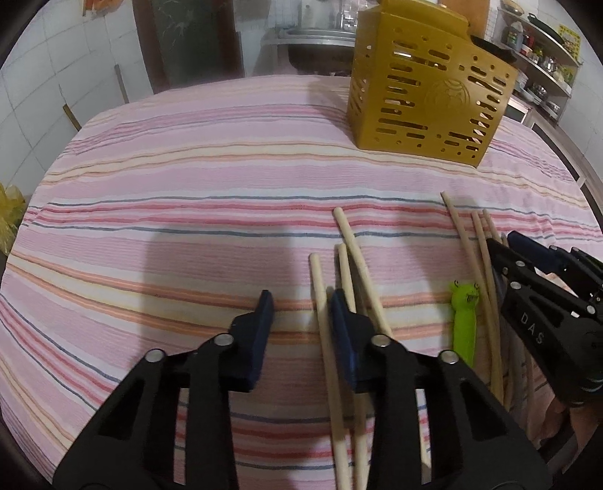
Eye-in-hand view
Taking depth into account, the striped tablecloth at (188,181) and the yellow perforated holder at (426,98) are 211 millimeters apart.
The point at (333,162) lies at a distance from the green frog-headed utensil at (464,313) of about 148 millimeters.
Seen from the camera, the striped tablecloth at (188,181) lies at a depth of 170 millimeters.
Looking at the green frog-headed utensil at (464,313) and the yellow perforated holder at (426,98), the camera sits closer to the green frog-headed utensil.
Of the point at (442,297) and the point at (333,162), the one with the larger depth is the point at (333,162).
